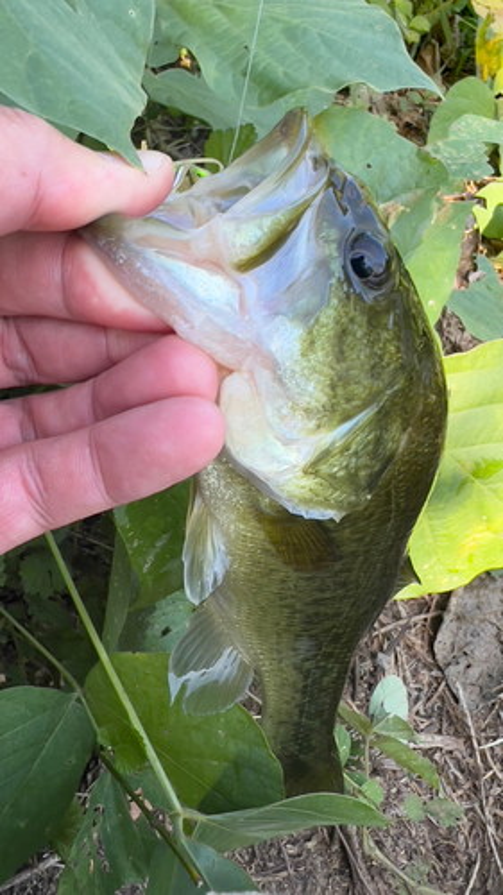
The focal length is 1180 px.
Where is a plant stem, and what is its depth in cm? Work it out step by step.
Location: (120, 693)
Edges: (49, 532), (196, 876)
Size in pixels = √((196 − 49)² + (876 − 532)²) = 374 px
Actual size ≈ 13.0 cm
Distance from the camera = focal length × actual size / size in pixels = 1180 × 13.0 / 374 = 41.0 cm
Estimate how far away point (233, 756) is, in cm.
42.0
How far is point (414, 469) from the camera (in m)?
0.405
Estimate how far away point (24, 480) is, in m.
0.382
